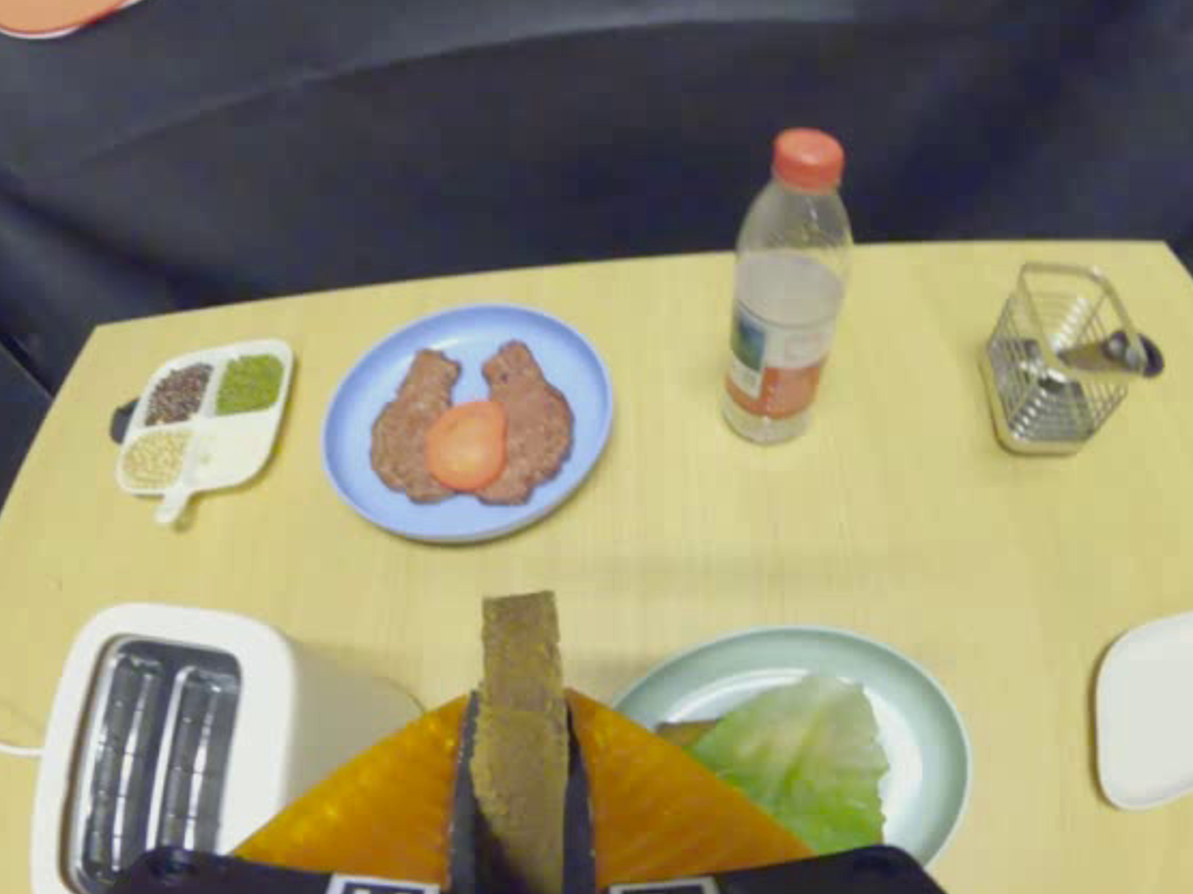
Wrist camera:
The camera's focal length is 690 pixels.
Planning a pinch grasp on the blue plate at (467, 334): how wide is it in centimeters?
around 20.6 cm
When you look at this photo, can you tell me which of the two, the blue plate at (467, 334) or the green plate at (772, 656), is positioned farther away from the camera that took it?
the blue plate
